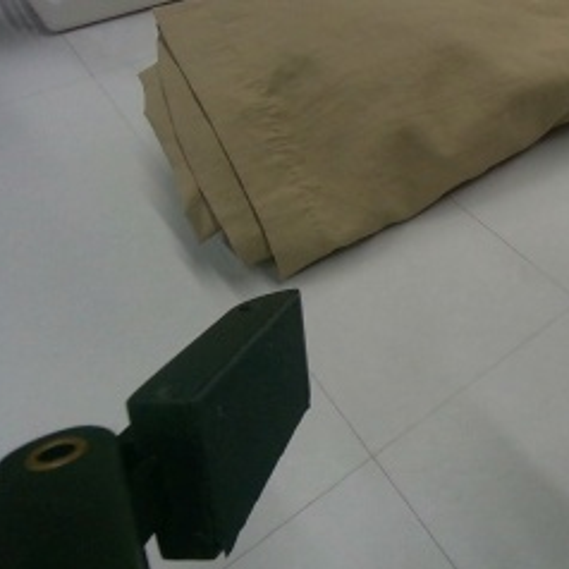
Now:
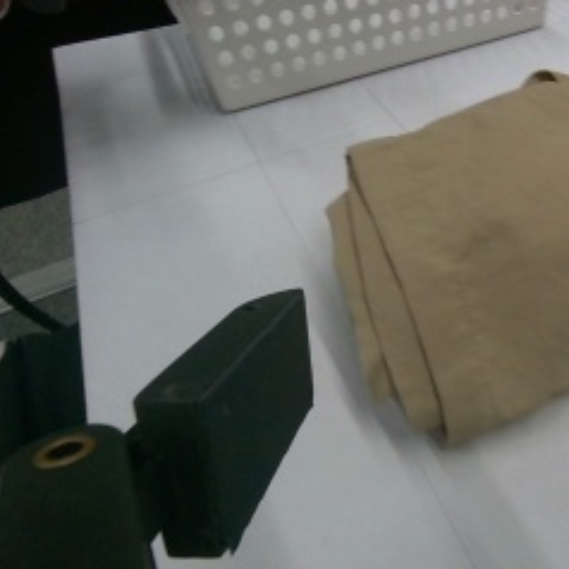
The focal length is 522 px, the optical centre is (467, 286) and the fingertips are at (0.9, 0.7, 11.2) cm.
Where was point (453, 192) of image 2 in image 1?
[258, 36]
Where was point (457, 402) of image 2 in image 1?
[279, 225]
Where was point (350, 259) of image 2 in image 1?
[161, 109]
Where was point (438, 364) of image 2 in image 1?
[255, 190]
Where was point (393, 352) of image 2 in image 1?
[208, 183]
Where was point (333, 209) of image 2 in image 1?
[145, 73]
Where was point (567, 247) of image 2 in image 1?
[372, 75]
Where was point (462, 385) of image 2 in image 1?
[283, 210]
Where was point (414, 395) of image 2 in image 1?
[235, 223]
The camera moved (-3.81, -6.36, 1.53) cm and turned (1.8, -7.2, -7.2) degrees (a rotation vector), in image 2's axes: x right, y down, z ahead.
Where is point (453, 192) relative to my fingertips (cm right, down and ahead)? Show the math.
Match in image 1: (258, 36)
Lens distortion: small
Without the rotation = (258, 36) rotated by (-1.8, 7.2, 7.2) degrees = (363, 46)
Parallax in y = 46 − 192 = -146 px
Pixels from centre = 46 − 286 = -240 px
Depth = (focal length × move down − pixels from centre × move ahead) / parallax = (522 × (-6.36) − (-240) × 1.53) / (-146) = (-3319.92 − (-367.2)) / (-146) = -2952.72 / (-146) = 20.2 cm
Right of the camera = (x − centre x) × depth / focal length = (453 − 467) × 20.2 / 522 = -0.5 cm
Down from the camera = (y − centre y) × depth / focal length = (192 − 286) × 20.2 / 522 = -3.6 cm
From the fingertips = (right, down, depth) − fingertips = (-0.5, -3.6, 20.2) − (0.9, 0.7, 11.2) = (-1.4, -4.3, 9.0) cm
Would the fingertips close on that exact spot? no
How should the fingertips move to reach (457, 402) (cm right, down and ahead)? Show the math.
Match in image 1: (279, 225)
Lens distortion: small
Without the rotation = (279, 225) rotated by (-1.8, 7.2, 7.2) degrees = (358, 225)
Parallax in y = 225 − 402 = -177 px
Pixels from centre = 225 − 286 = -61 px
Depth = (focal length × move down − pixels from centre × move ahead) / parallax = (522 × (-6.36) − (-61) × 1.53) / (-177) = (-3319.92 − (-93.33)) / (-177) = -3226.59 / (-177) = 18.2 cm
Right of the camera = (x − centre x) × depth / focal length = (457 − 467) × 18.2 / 522 = -0.3 cm
Down from the camera = (y − centre y) × depth / focal length = (402 − 286) × 18.2 / 522 = 4.0 cm
From the fingertips = (right, down, depth) − fingertips = (-0.3, 4.0, 18.2) − (0.9, 0.7, 11.2) = (-1.2, 3.3, 7.0) cm
Would the fingertips close on that exact spot? no
